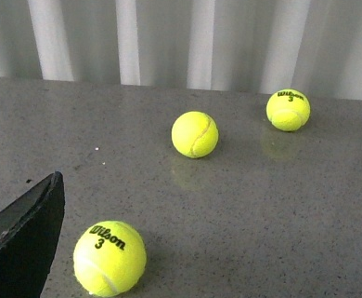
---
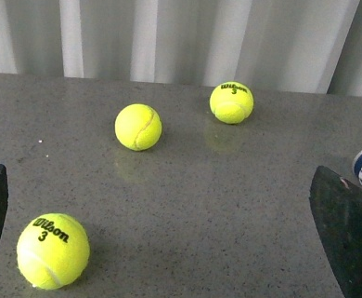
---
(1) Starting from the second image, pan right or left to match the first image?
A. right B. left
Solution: B
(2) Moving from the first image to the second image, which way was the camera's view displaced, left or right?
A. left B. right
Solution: B
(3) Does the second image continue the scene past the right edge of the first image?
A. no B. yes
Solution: B
